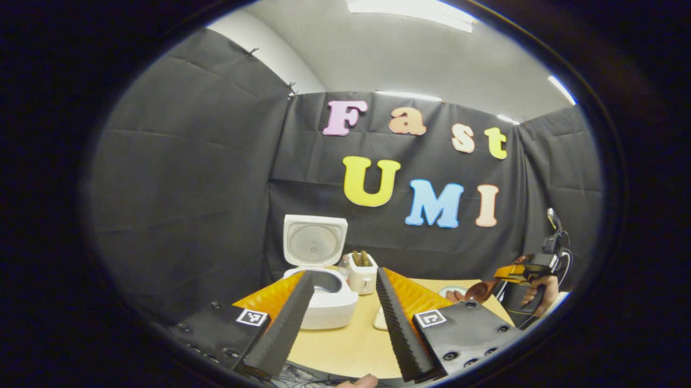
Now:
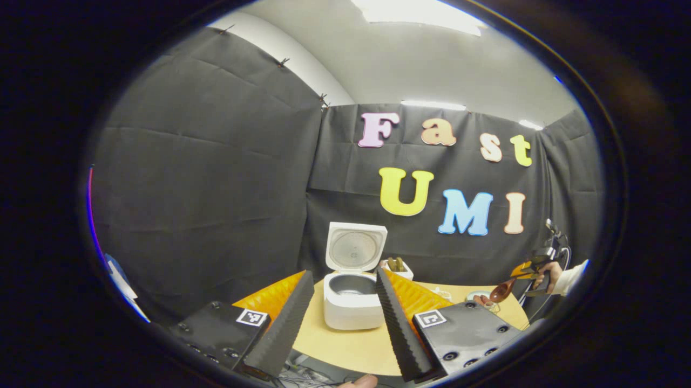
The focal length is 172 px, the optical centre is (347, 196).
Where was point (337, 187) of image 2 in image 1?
[299, 178]
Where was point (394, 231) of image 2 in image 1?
[358, 223]
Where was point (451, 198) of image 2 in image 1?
[418, 189]
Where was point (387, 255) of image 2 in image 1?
[351, 248]
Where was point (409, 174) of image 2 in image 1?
[374, 163]
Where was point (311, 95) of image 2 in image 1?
[278, 83]
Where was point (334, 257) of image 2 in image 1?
[293, 252]
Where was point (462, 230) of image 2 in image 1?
[431, 222]
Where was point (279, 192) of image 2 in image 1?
[239, 184]
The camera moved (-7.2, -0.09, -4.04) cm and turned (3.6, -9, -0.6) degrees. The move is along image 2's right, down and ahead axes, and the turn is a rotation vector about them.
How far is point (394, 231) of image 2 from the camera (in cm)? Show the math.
In image 1: (358, 223)
Lens distortion: too large to triangulate
Depth by eye: about 107.0 cm
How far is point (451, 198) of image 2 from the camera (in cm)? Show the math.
In image 1: (418, 189)
Lens distortion: too large to triangulate
Depth by eye: about 96.2 cm
